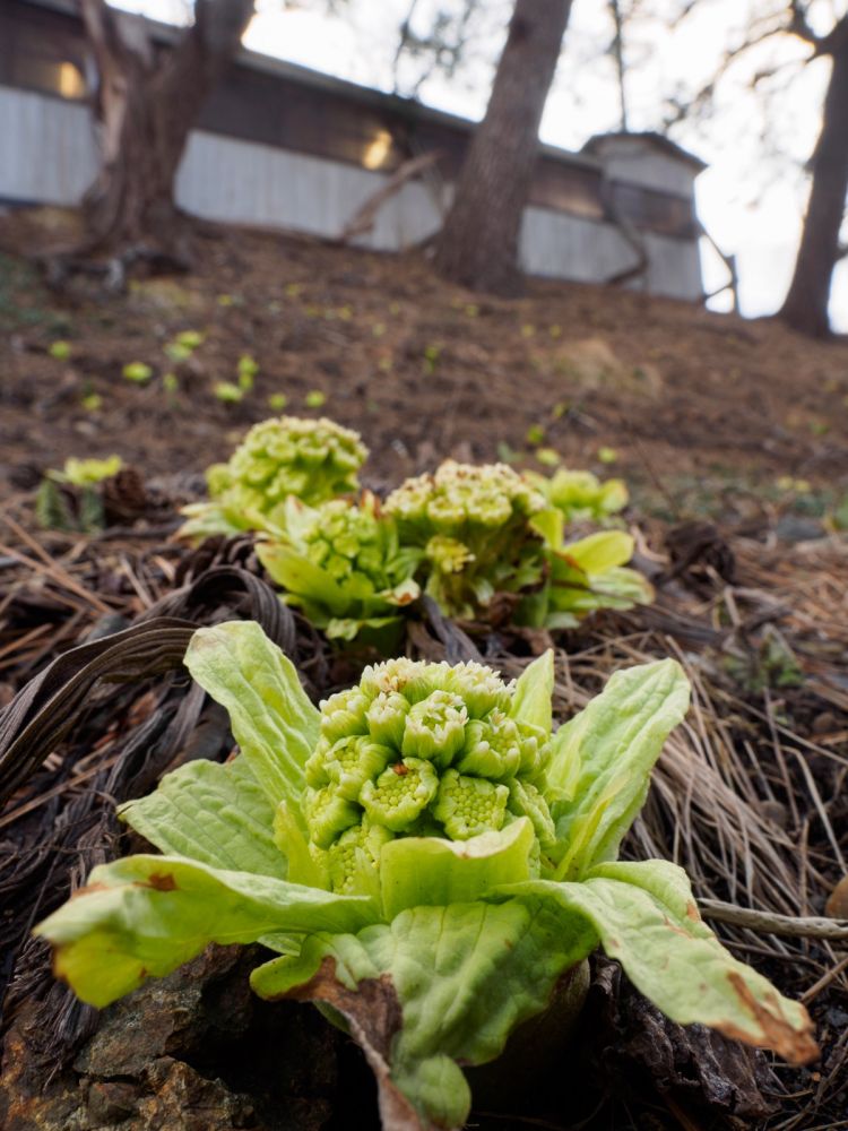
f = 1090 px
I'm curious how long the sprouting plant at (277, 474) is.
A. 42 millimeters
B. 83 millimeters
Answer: B.
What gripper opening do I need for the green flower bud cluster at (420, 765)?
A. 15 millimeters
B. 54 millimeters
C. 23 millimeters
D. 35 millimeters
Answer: B.
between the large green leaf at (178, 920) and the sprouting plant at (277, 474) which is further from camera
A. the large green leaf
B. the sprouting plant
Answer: B.
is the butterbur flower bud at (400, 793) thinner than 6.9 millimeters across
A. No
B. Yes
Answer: A.
